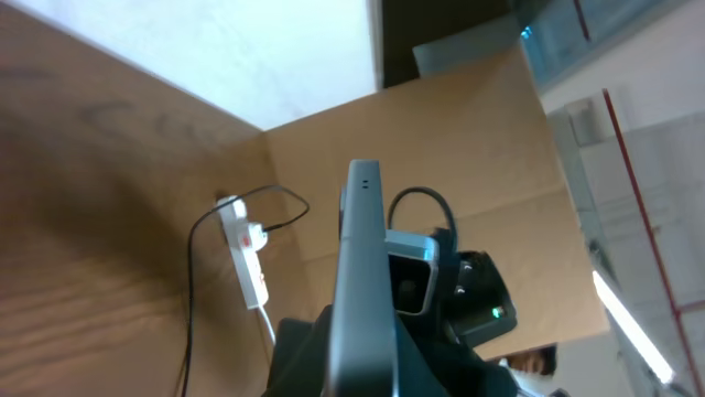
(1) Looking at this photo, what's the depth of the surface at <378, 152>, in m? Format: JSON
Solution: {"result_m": 1.041}
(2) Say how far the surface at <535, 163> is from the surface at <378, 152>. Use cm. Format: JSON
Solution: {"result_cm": 43.4}
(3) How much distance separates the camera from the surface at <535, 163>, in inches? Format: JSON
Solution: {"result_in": 38.4}
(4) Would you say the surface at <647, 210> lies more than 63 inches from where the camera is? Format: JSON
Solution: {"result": true}
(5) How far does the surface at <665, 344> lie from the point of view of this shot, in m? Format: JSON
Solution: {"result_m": 2.825}
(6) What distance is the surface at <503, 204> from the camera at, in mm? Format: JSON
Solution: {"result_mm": 991}
